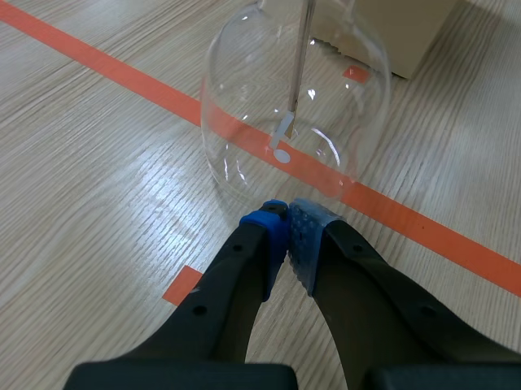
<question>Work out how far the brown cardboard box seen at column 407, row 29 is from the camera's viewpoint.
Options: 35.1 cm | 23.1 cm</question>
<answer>23.1 cm</answer>
